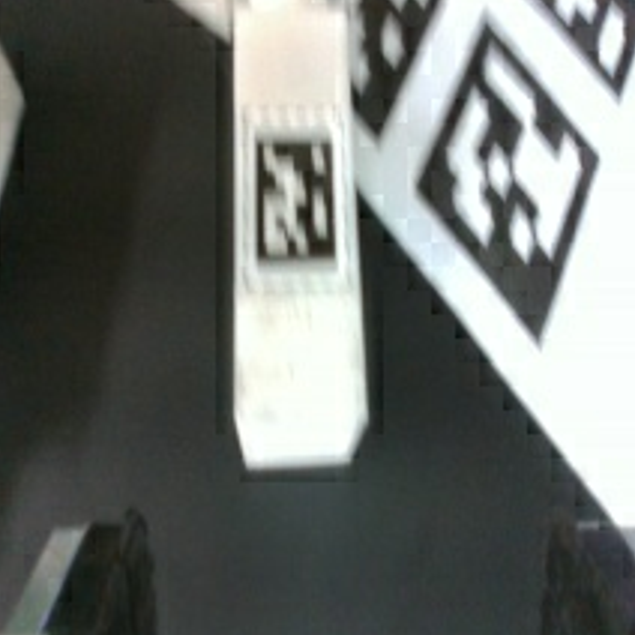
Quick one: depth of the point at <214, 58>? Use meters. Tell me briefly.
The point at <214, 58> has a depth from the camera of 0.156 meters.
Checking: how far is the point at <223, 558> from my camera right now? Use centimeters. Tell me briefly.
The distance from the camera to the point at <223, 558> is 12.8 centimeters.
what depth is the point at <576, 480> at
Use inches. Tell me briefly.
The estimated depth of the point at <576, 480> from the camera is 5.5 inches.
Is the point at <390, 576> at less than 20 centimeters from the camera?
yes
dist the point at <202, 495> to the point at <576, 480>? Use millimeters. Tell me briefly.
Taking depth into account, the point at <202, 495> and the point at <576, 480> are 108 millimeters apart.
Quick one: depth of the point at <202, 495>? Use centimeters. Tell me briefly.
The point at <202, 495> has a depth from the camera of 13.1 centimeters.
